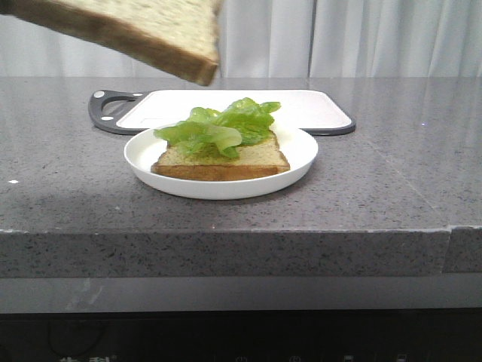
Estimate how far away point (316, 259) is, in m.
0.267
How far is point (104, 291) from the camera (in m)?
0.302
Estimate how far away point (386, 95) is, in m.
0.858
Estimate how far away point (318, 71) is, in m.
0.836
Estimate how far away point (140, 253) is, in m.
0.265
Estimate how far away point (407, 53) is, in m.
0.859
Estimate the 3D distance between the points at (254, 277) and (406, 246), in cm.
11.7
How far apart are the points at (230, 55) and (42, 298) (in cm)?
66.2
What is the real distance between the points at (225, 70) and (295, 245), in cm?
66.9
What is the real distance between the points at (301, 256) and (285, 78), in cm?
64.6
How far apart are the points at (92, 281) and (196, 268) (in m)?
0.093
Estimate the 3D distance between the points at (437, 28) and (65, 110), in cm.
87.5
